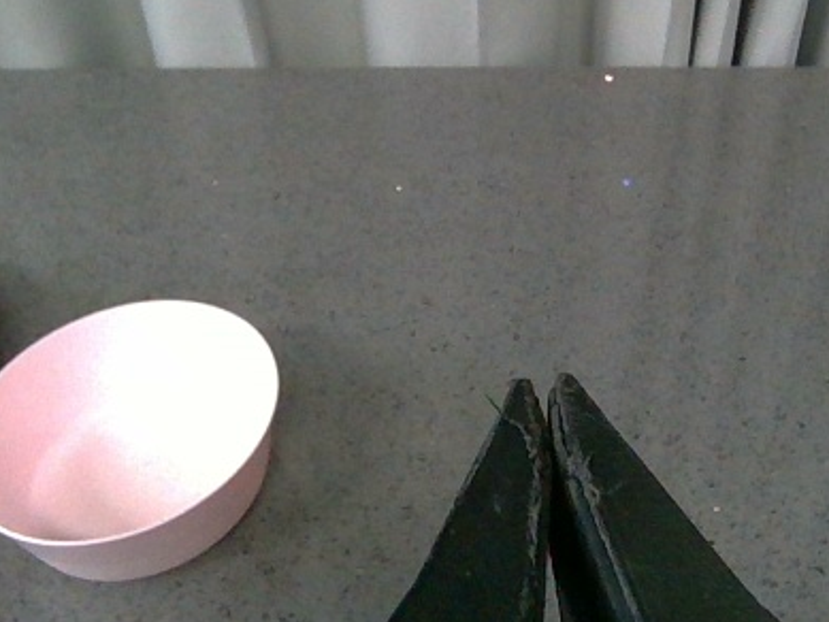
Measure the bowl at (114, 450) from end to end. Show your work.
Actual size ~ 11.9 cm
Edge pixels: (43, 559), (210, 307)
Size in the image = sqrt((210 - 43)**2 + (559 - 307)**2) = 302 px
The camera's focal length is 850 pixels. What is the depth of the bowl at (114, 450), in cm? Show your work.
Depth = focal length * actual size / size in the image = 850 * 11.9 / 302 = 33.5 cm
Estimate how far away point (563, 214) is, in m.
0.515
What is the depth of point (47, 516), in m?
0.336
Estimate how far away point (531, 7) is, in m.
0.647
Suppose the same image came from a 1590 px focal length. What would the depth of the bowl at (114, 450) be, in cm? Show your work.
Depth = focal length * actual size / size in the image = 1590 * 11.9 / 302 = 62.7 cm
